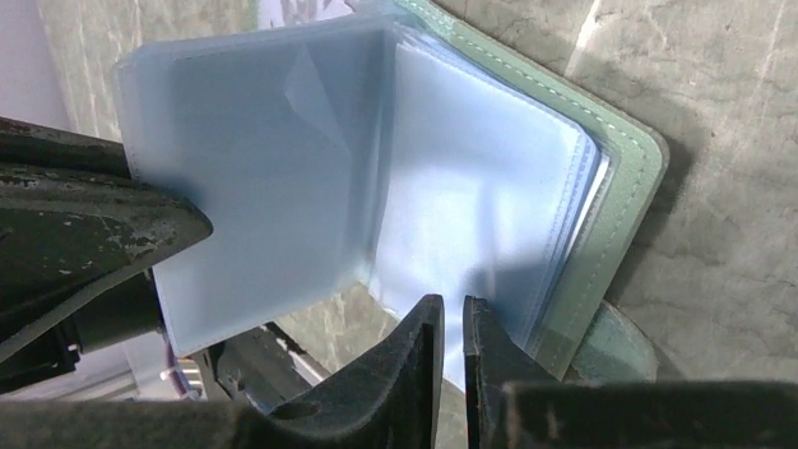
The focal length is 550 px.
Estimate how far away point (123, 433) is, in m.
0.033
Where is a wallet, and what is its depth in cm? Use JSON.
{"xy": [393, 162], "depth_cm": 15.4}
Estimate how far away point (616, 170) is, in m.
0.112
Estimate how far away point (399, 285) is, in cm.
17.1
